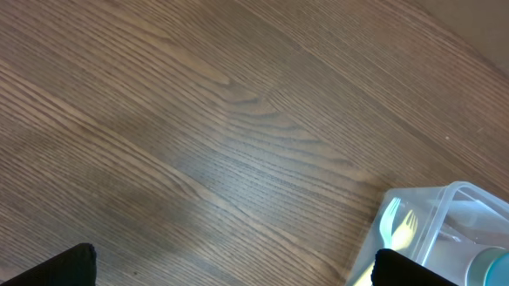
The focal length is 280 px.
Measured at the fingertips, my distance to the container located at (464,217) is 38 centimetres.
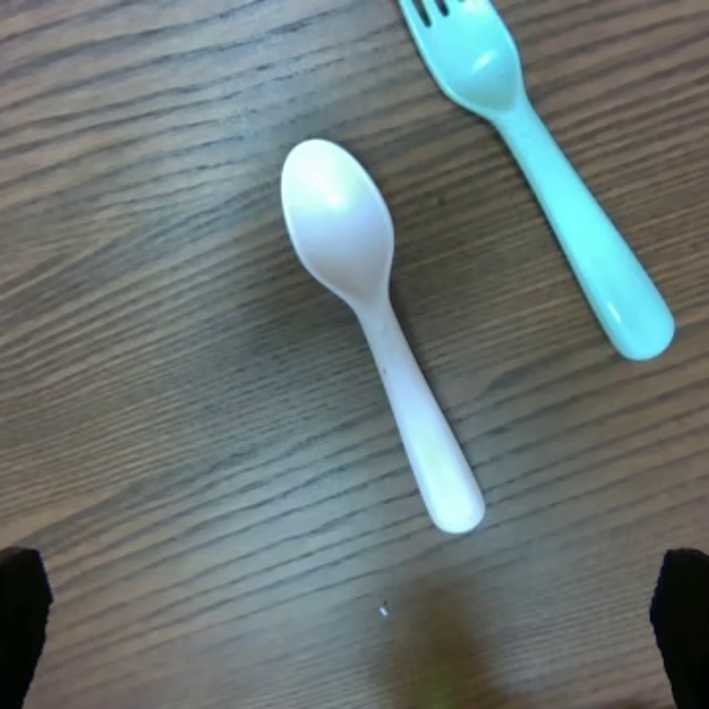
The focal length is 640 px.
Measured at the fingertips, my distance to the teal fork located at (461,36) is 16 centimetres.
